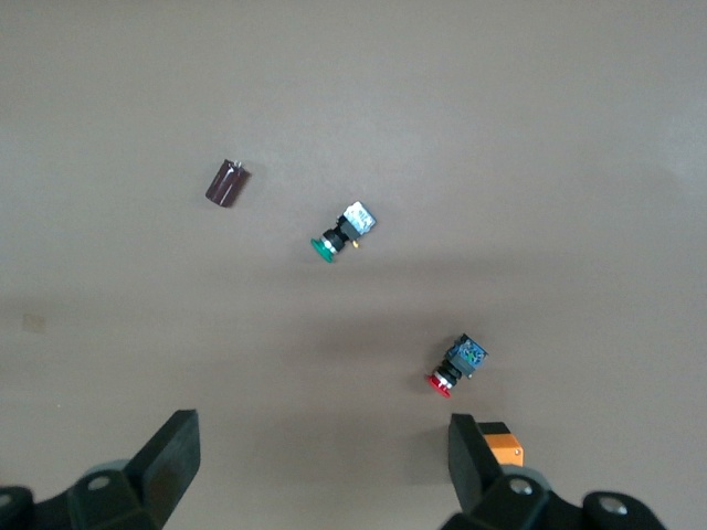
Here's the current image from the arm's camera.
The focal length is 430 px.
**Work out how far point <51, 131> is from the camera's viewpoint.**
Point <51, 131> has a depth from the camera of 0.519 meters.

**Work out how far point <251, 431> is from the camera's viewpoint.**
Point <251, 431> has a depth from the camera of 0.575 meters.

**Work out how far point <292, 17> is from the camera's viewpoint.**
Point <292, 17> has a depth from the camera of 0.498 meters.

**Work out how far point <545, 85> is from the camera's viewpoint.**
Point <545, 85> has a depth from the camera of 0.508 meters.

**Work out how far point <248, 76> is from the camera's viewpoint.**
Point <248, 76> has a depth from the camera of 0.508 meters.

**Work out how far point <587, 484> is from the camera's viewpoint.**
Point <587, 484> has a depth from the camera of 0.584 meters.

